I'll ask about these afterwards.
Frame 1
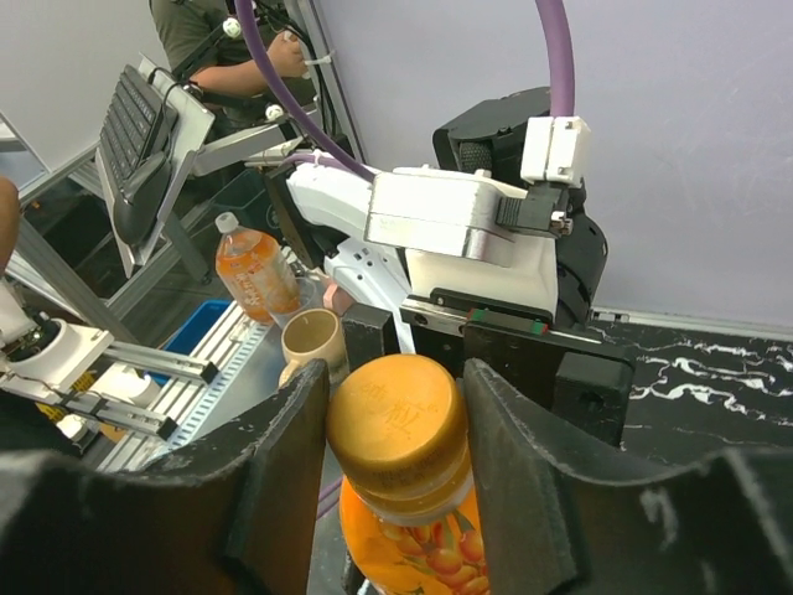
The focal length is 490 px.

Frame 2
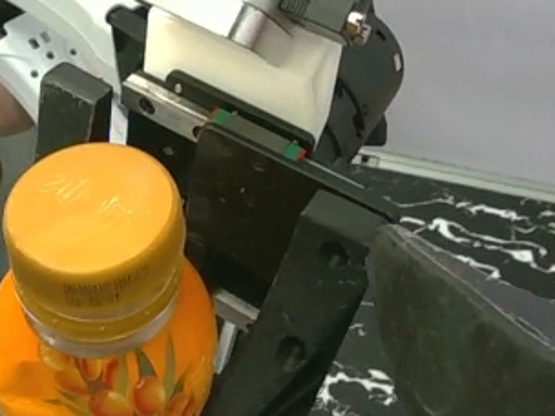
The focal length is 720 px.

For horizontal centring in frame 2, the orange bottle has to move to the right.
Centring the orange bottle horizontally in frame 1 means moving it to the right.
